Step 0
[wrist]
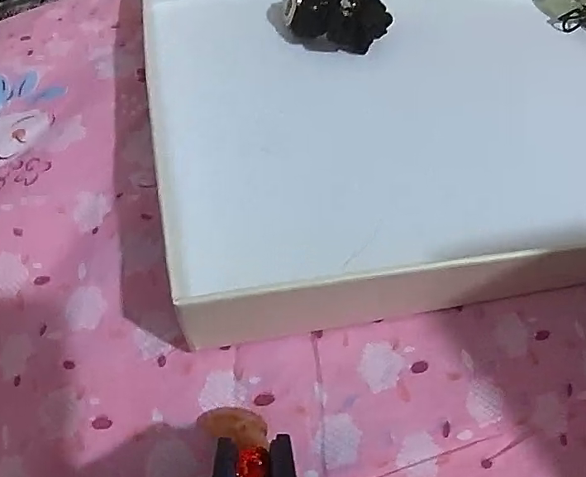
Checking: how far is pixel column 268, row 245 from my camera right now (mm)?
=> Roughly 187 millimetres
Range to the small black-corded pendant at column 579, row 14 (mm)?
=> Roughly 310 millimetres
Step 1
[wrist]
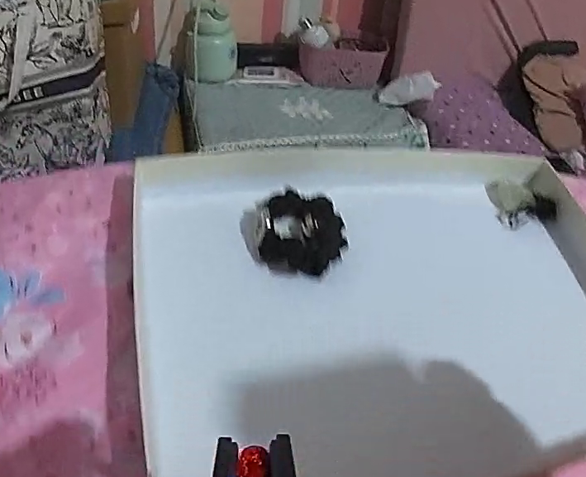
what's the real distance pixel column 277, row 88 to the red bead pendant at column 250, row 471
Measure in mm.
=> Roughly 1068 millimetres
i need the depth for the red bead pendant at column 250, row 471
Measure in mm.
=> Roughly 102 millimetres
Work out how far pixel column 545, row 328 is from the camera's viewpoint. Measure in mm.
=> Roughly 315 millimetres
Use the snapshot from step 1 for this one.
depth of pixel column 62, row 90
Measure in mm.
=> Roughly 684 millimetres
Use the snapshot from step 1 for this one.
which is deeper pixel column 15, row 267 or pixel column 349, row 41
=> Pixel column 349, row 41
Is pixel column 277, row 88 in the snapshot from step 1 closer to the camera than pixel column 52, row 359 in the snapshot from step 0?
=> No
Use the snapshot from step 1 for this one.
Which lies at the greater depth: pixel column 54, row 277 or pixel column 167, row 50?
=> Pixel column 167, row 50
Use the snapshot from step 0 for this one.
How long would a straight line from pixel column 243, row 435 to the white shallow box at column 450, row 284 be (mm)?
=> Roughly 80 millimetres
